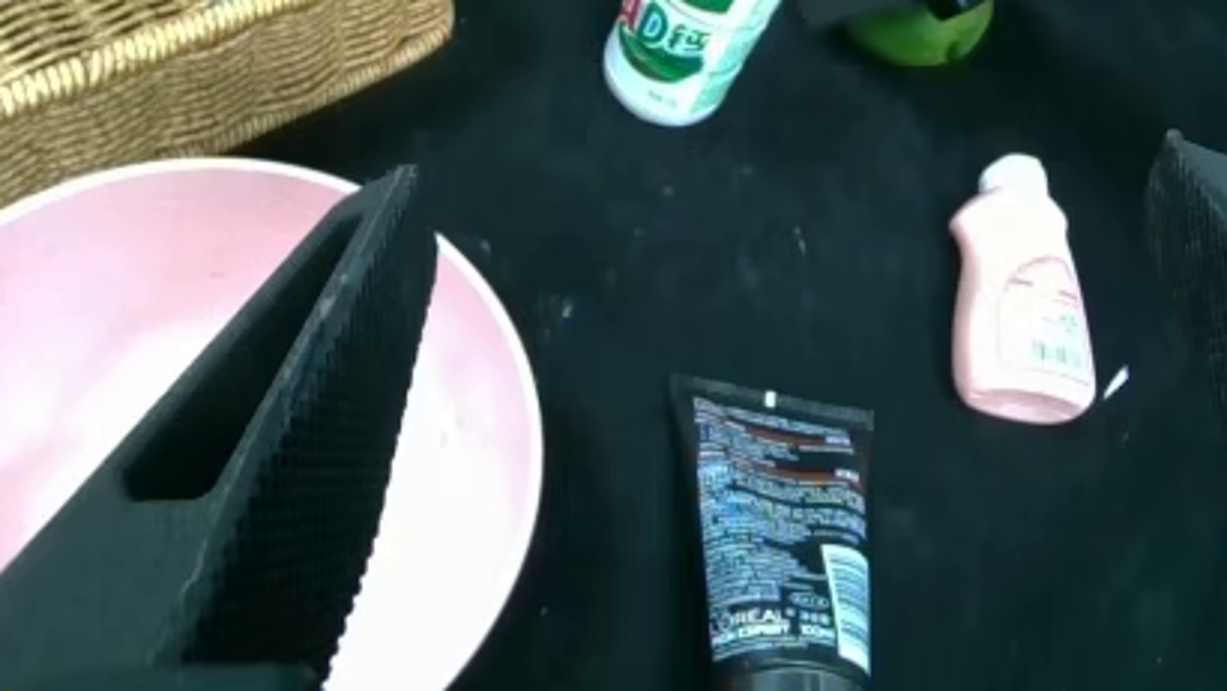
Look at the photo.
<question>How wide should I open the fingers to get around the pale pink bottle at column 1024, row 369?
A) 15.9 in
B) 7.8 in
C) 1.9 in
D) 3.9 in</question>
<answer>C</answer>
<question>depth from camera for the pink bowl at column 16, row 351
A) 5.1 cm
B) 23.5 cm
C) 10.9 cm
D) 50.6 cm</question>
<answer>B</answer>
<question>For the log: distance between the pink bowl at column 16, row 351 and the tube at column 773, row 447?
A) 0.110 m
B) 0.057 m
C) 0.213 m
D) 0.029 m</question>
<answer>C</answer>
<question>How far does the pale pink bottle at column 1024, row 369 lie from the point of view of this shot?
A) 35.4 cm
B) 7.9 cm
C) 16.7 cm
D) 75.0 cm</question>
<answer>A</answer>
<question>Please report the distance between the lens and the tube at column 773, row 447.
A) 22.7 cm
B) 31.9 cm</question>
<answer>B</answer>
